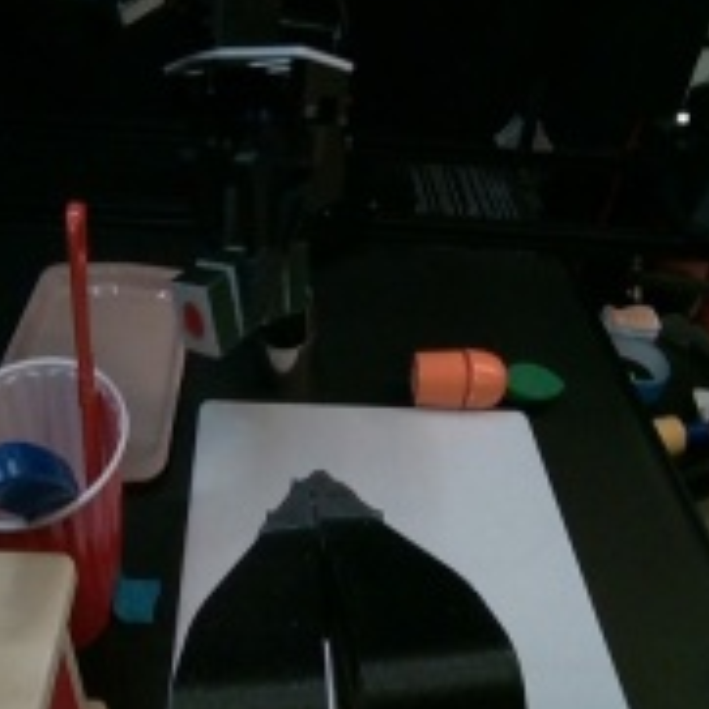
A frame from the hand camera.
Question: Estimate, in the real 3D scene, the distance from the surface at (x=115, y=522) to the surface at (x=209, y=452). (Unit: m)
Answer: Around 0.131m.

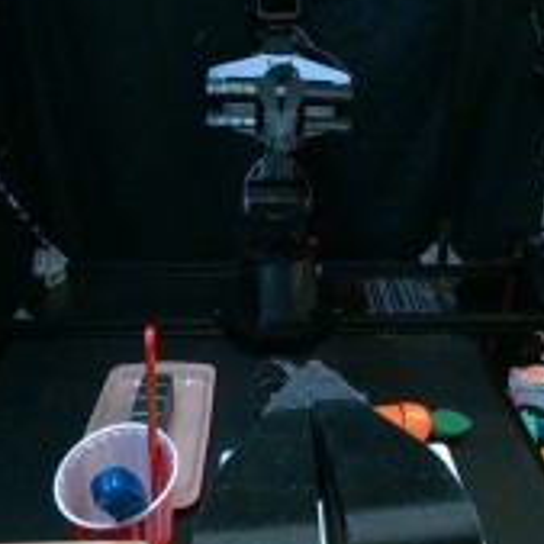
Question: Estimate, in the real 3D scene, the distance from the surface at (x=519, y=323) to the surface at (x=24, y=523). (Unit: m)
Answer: Around 0.744m.

